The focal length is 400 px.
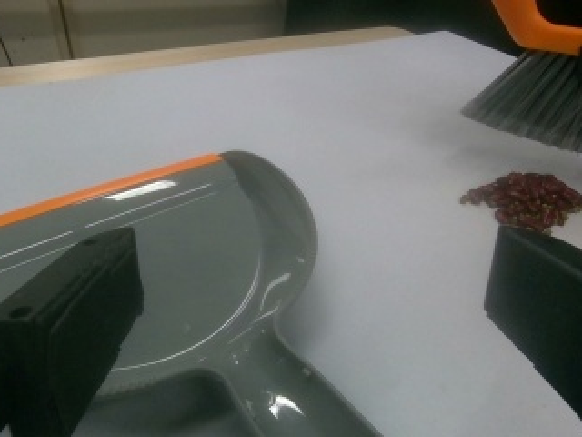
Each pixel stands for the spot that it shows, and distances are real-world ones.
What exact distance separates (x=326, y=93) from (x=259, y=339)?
0.285 m

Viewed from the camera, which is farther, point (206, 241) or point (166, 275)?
point (206, 241)

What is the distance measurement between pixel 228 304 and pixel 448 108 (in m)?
0.331

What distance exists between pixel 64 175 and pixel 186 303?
0.128 m

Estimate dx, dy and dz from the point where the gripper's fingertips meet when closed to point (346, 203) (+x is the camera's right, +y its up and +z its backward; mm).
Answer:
(31, 18, -148)

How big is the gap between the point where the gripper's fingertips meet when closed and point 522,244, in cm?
5.3

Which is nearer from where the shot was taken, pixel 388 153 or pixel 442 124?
pixel 388 153

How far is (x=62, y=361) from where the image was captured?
0.194 feet

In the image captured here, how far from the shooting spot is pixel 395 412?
160mm

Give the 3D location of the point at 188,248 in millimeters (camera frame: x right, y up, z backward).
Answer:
(-54, -16, -207)

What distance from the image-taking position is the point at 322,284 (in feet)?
0.673

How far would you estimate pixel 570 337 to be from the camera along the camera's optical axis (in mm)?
73

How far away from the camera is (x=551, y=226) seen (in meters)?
0.274

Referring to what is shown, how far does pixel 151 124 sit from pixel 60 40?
1.225 m

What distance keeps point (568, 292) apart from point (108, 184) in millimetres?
228

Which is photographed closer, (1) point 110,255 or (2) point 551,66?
(1) point 110,255

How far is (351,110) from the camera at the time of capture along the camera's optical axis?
0.371 meters

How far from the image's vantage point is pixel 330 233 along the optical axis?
236mm

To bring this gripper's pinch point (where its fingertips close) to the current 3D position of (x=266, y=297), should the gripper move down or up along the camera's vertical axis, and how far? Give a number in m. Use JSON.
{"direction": "down", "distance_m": 0.031}

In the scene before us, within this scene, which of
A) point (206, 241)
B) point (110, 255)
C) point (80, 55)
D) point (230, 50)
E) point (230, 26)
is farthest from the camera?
point (230, 26)

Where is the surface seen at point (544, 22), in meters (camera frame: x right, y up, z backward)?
(0.168, 0.130, -0.266)

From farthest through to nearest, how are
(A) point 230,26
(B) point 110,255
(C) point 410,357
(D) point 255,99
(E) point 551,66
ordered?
(A) point 230,26, (D) point 255,99, (E) point 551,66, (C) point 410,357, (B) point 110,255

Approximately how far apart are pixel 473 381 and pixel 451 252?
8.3 cm

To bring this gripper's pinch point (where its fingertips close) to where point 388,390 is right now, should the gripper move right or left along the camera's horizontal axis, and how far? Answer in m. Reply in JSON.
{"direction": "right", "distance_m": 0.036}

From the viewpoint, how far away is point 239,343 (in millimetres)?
171

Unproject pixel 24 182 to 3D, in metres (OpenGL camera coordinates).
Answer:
(-0.160, 0.021, -0.229)

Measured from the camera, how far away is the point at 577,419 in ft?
0.559
